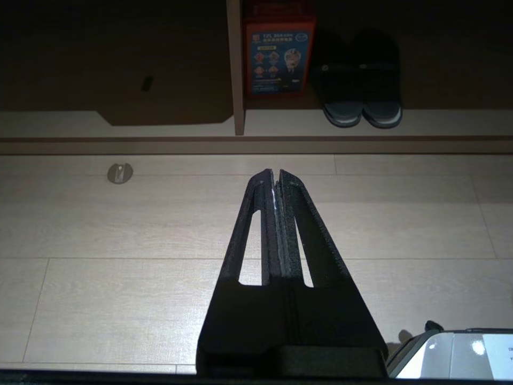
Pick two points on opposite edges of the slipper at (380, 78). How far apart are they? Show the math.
Actual size ≈ 10.1 cm
Endpoints: (356, 82), (400, 76)
Size in pixels = √((400 - 356)² + (82 - 76)²) = 44 px
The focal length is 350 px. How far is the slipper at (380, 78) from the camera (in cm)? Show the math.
Depth = focal length × actual size / size in pixels = 350 × 10.1 / 44 = 80.3 cm
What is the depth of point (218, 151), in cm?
80.6
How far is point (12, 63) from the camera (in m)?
0.85
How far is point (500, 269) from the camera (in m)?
0.69
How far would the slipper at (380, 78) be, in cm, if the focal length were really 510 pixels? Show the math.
Depth = focal length × actual size / size in pixels = 510 × 10.1 / 44 = 117.1 cm
